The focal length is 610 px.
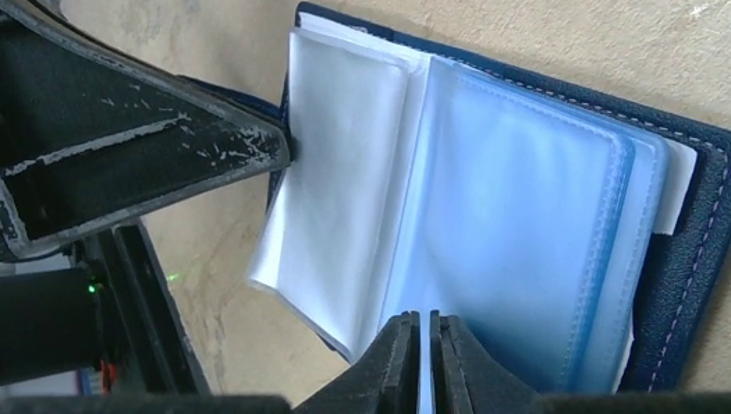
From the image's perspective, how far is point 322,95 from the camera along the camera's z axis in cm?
19.5

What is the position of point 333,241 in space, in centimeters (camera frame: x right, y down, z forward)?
(-1.0, 1.1, 19.5)

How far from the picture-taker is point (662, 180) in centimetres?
10.1

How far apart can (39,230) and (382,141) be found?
0.327 ft

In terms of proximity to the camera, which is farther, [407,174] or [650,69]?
[407,174]

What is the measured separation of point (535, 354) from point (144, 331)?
0.922ft

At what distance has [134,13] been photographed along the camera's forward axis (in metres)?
0.360

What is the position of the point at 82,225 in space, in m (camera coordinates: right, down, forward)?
(-0.080, 0.005, 0.183)

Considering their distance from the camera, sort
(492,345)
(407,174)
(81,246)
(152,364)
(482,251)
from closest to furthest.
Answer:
(492,345), (482,251), (407,174), (152,364), (81,246)

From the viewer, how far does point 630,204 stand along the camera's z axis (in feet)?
0.351

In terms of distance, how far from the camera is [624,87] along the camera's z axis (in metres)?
0.117

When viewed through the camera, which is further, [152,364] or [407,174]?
[152,364]

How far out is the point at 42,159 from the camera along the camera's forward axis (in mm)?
182

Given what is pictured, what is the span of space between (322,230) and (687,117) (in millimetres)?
123

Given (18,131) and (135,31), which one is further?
(135,31)

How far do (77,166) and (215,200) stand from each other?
99 mm

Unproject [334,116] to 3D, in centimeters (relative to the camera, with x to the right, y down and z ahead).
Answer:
(-0.9, -2.8, 19.0)

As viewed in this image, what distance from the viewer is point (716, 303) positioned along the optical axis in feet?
0.346

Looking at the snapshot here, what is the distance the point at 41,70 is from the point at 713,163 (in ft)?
0.574

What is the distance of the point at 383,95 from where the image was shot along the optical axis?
6.66 inches

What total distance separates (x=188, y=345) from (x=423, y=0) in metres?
0.230

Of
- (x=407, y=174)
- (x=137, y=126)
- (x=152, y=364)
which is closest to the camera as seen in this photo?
(x=407, y=174)

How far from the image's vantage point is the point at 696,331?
0.346 feet
